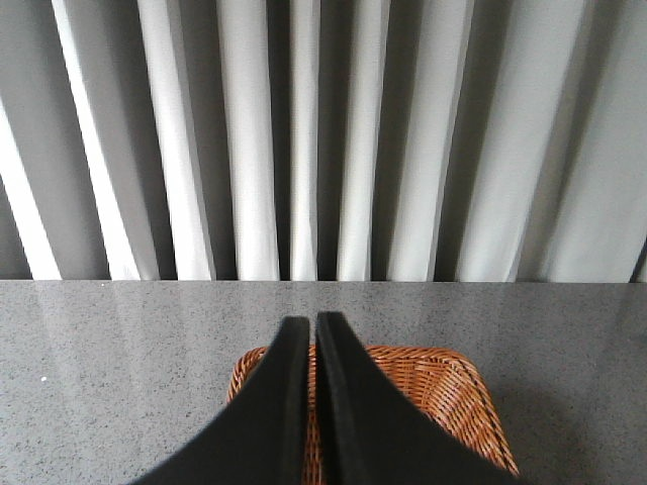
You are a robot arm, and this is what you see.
the point at 574,408 distance from lens (centimeters): 53.4
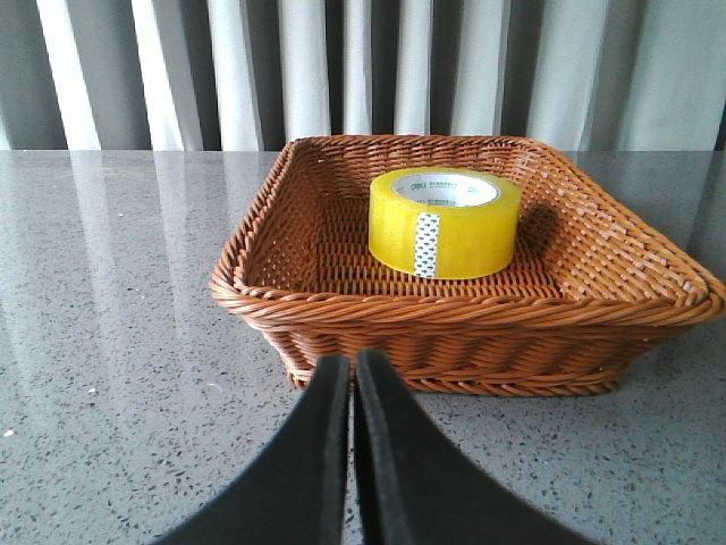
the point at 202,343 distance from lens (centimeters): 34.2
